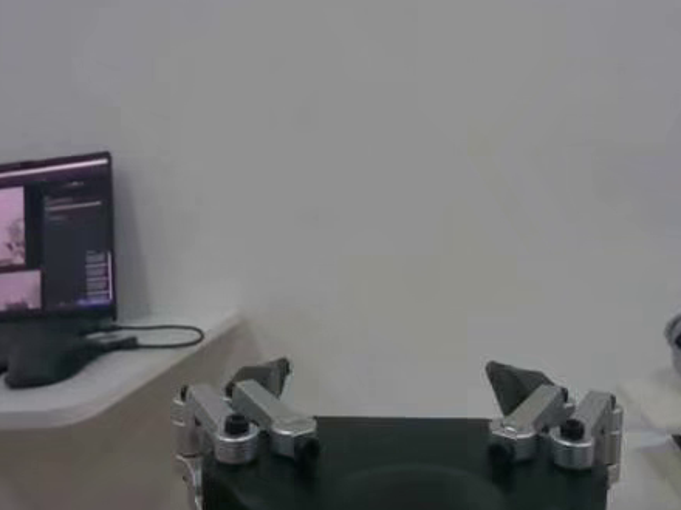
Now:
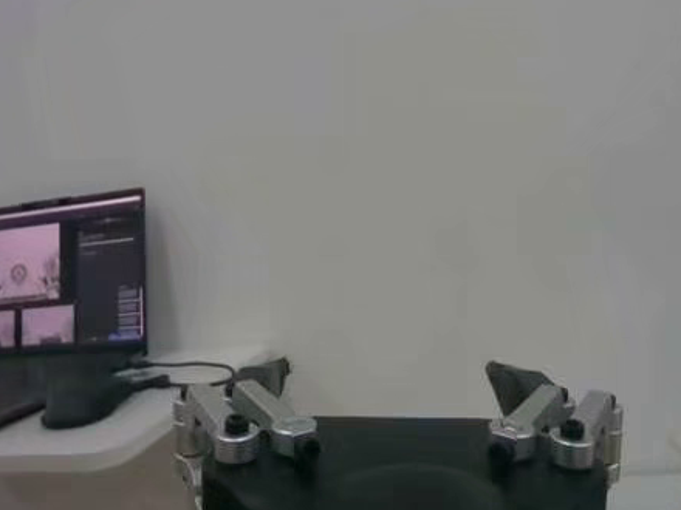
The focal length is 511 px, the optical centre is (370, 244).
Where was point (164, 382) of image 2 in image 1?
[132, 344]
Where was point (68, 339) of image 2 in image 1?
[35, 304]
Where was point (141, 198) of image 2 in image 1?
[108, 161]
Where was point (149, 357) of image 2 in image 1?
[118, 321]
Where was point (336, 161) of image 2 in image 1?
[306, 124]
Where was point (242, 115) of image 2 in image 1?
[210, 76]
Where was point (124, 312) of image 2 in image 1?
[92, 277]
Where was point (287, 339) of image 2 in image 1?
[258, 304]
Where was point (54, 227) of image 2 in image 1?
[18, 191]
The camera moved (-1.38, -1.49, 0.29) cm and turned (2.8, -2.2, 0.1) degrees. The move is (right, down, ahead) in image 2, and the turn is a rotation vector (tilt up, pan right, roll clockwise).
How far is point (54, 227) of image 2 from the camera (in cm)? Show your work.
Same point in image 1: (18, 191)
Lens distortion: small
Corrected for the turn = (18, 191) rotated by (-2.8, 2.2, -0.1) degrees = (47, 218)
Shift in y = 218 − 227 = -9 px, too small to triangulate
Estimated depth ≈ 79.1 cm
